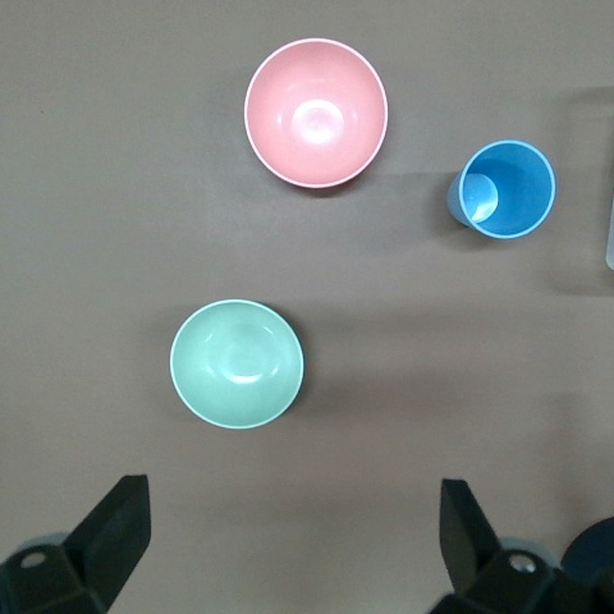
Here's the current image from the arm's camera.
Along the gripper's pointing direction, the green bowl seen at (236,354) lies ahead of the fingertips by thirty-eight centimetres.
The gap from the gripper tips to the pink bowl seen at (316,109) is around forty-three centimetres.
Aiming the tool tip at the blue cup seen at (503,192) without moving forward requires nineteen centimetres to the right and fourteen centimetres up.
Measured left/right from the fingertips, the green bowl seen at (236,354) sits nine centimetres to the left.
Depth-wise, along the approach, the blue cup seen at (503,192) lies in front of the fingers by thirty-seven centimetres.
